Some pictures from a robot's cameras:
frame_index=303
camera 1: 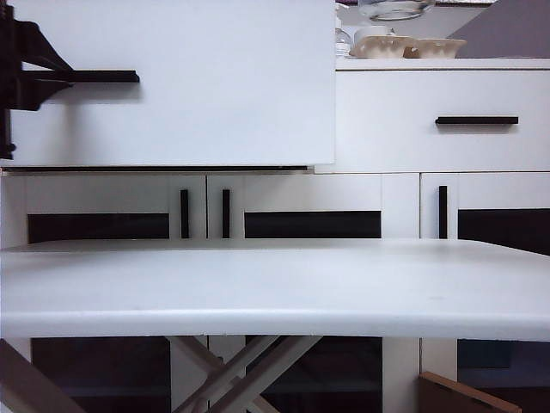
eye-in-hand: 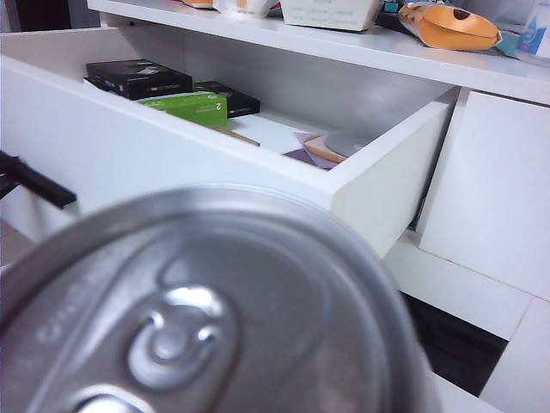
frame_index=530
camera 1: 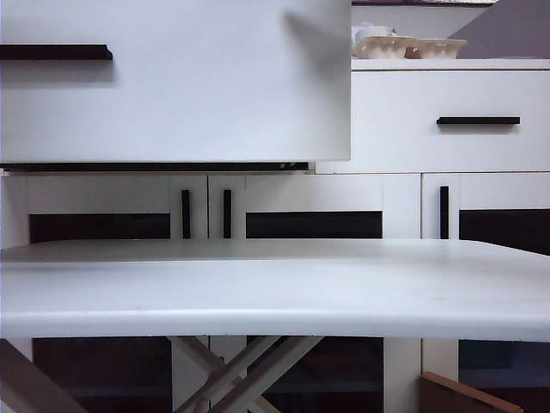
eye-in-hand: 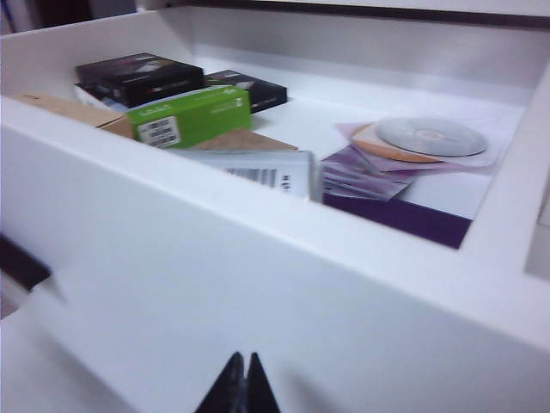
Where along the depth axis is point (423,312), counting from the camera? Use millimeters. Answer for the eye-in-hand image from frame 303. 505mm
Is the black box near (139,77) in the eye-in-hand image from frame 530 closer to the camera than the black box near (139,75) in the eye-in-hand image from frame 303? yes
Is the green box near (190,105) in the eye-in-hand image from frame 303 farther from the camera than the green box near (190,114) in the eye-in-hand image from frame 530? yes
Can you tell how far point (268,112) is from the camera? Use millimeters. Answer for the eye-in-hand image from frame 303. 639mm
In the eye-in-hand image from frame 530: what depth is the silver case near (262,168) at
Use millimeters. 219mm
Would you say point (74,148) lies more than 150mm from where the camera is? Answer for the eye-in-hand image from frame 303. yes
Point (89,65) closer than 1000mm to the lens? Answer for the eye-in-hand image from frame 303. yes
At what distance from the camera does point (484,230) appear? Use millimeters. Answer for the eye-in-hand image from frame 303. 421mm
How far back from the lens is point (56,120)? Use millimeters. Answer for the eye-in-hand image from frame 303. 316mm
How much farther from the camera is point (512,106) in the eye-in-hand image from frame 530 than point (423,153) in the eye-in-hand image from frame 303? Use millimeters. 63mm
